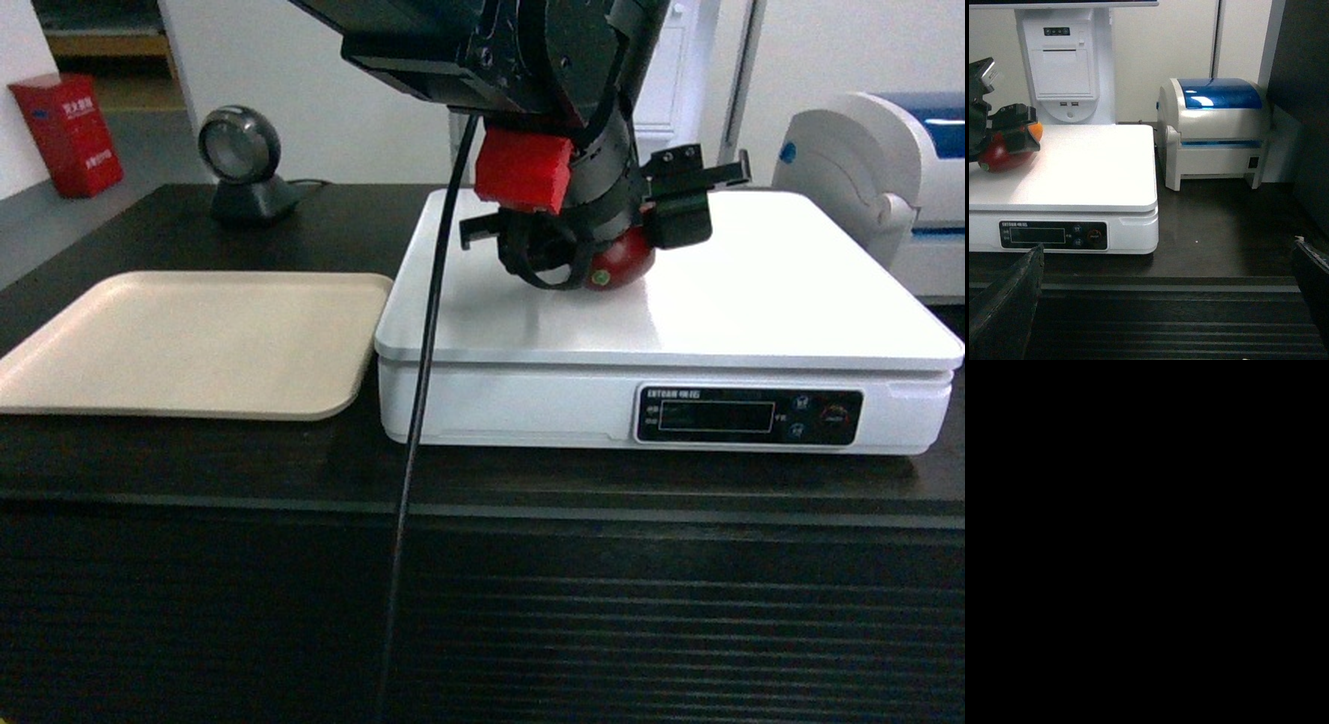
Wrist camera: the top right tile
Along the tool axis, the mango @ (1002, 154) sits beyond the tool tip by 0.27m.
